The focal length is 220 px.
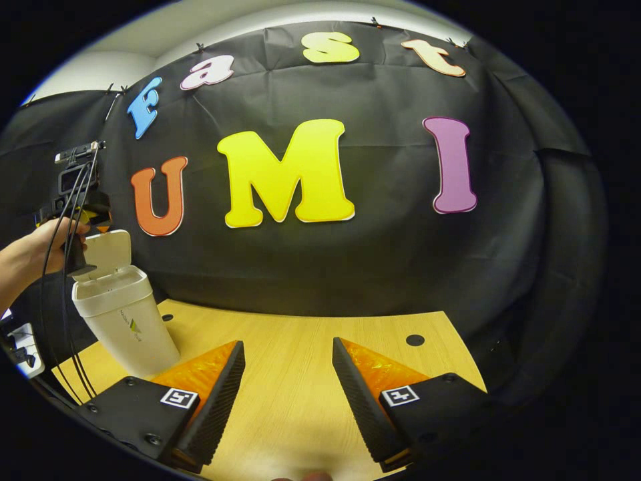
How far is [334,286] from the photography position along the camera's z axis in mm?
598

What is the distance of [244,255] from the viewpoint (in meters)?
0.586

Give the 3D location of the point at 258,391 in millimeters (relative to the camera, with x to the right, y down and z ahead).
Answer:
(-120, 375, 343)

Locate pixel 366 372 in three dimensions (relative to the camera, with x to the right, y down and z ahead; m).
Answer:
(0.029, 0.082, 0.096)

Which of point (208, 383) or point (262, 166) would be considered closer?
point (208, 383)

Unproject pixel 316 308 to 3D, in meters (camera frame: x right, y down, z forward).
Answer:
(-0.009, 0.244, 0.643)

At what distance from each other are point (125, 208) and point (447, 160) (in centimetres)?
105.7

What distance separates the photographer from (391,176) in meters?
0.478

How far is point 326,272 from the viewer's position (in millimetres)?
580

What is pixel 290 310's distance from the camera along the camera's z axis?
2.146 ft

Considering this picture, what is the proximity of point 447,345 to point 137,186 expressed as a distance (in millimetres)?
1159

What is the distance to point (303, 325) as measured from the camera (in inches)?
24.35

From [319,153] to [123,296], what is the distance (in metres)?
0.581

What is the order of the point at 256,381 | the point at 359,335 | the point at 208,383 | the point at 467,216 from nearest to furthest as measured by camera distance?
the point at 208,383 < the point at 256,381 < the point at 467,216 < the point at 359,335

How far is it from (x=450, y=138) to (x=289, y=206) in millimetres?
490

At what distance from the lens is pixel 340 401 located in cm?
32.0

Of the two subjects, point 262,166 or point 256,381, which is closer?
point 256,381

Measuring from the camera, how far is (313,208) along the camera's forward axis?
52.1cm

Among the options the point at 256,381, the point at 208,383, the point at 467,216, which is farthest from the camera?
the point at 467,216

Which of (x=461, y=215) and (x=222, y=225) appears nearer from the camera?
(x=461, y=215)

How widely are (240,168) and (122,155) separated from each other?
21.21 inches

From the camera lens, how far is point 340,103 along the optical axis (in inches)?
17.94

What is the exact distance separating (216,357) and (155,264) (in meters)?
0.766
